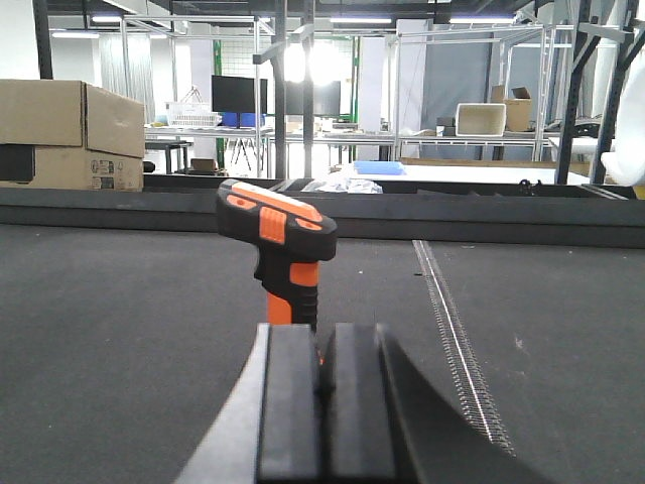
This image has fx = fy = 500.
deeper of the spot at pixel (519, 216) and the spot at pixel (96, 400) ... spot at pixel (519, 216)
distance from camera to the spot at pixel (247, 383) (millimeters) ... 96
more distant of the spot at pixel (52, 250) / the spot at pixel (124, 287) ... spot at pixel (52, 250)
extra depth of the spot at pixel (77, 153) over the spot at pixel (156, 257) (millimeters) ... 194
